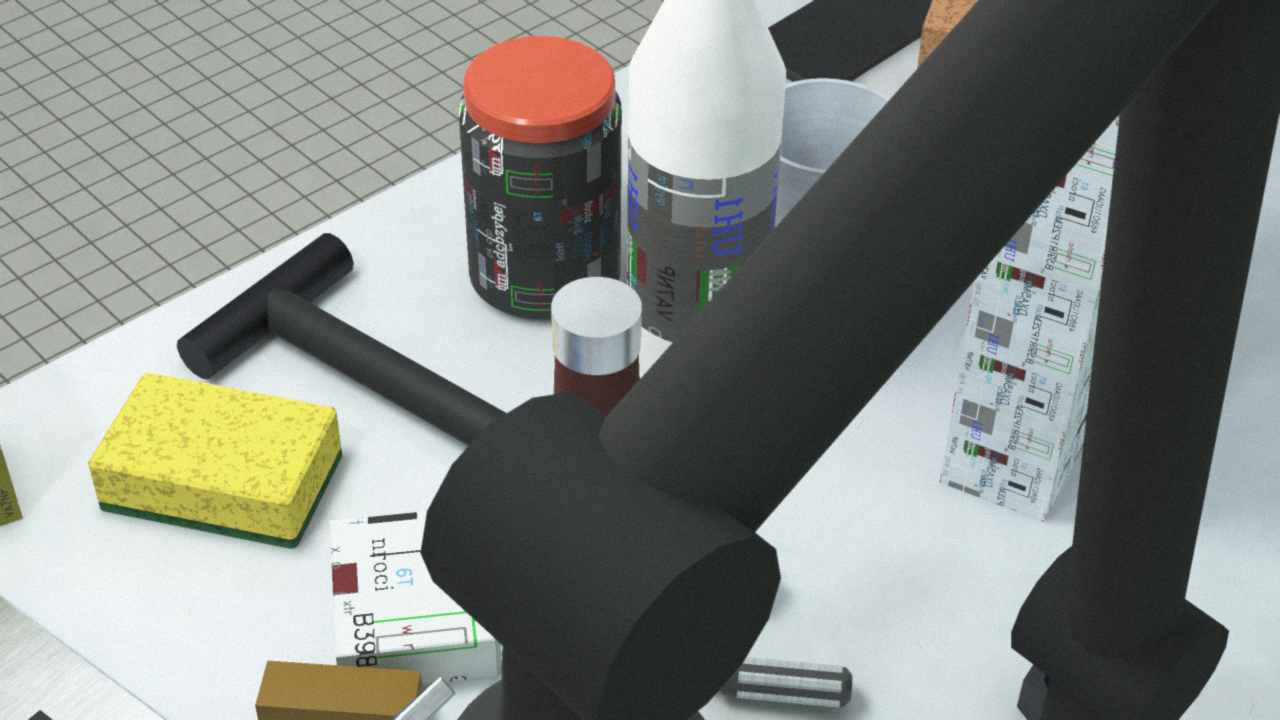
[request] What's the camera depth reading for the surface at (833,73)?
[reply] Approx. 124.8 centimeters
[request] How far away from the viewer does the block @ (334,692) sit?
[reply] Approx. 86.9 centimeters
[request] How far back from the lens is the jar @ (540,171)?
[reply] Approx. 100.7 centimeters
[request] Work out which of the box @ (399,604) and the surface at (1105,103) is closer to the camera.
[reply] The surface at (1105,103)
[request] distance from camera to the sponge @ (217,460)?
[reply] Approx. 95.8 centimeters
[request] How far does the surface at (771,489) lie from the point of view of this shot?
[reply] Approx. 42.9 centimeters
